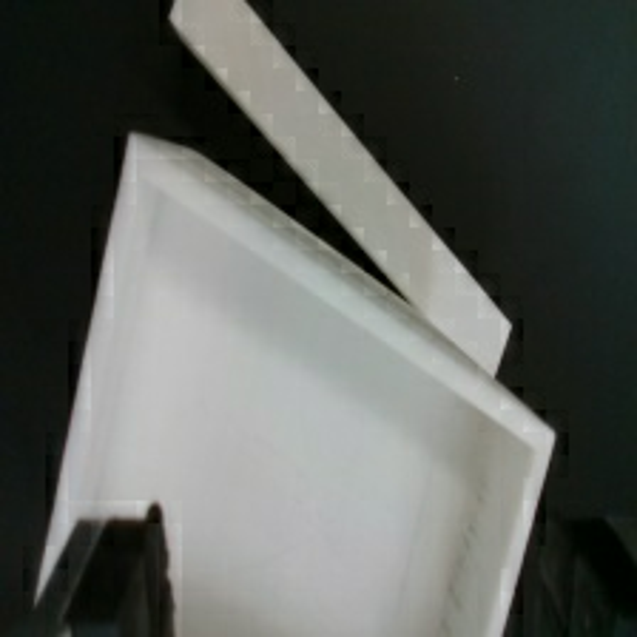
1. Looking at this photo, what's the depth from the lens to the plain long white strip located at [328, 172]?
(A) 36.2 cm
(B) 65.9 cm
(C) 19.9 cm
C
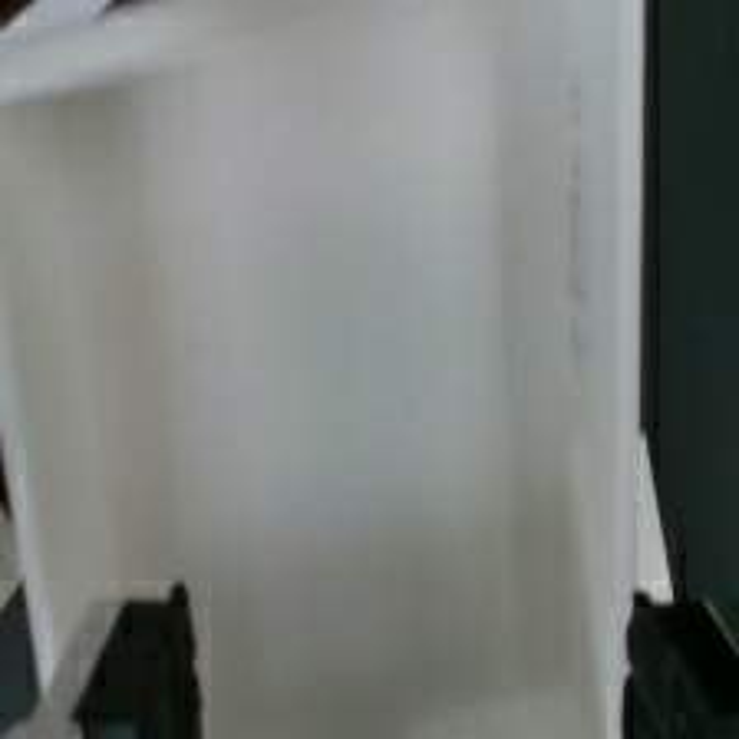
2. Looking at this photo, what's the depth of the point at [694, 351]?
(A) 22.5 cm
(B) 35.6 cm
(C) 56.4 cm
A
